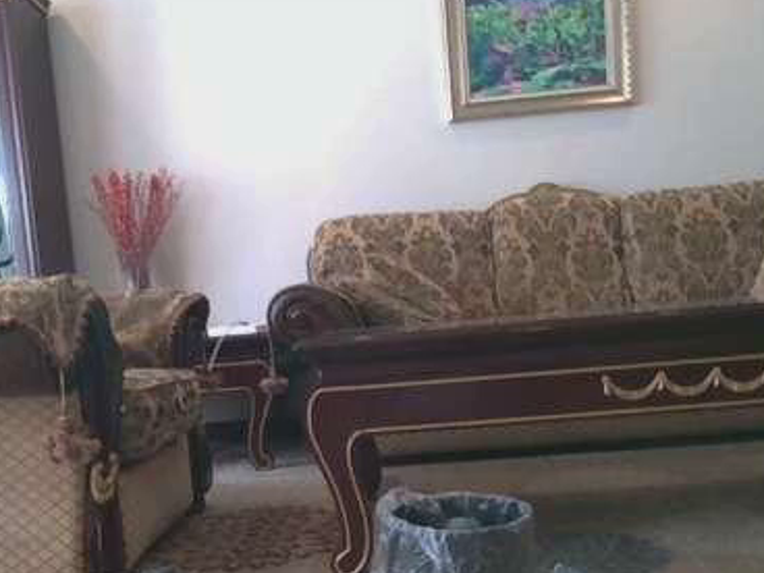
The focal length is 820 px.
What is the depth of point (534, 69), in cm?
349.4
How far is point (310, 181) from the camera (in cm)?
361.8
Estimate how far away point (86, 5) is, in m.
3.619
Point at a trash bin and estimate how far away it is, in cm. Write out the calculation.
Location: (457, 565)
Endpoints: (372, 570), (540, 570)
Size in pixels = 540 - 372 = 168 px
Real size ≈ 22.7 cm
Depth = focal length × real size / size in pixels = 820 × 22.7 / 168 = 110.8 cm
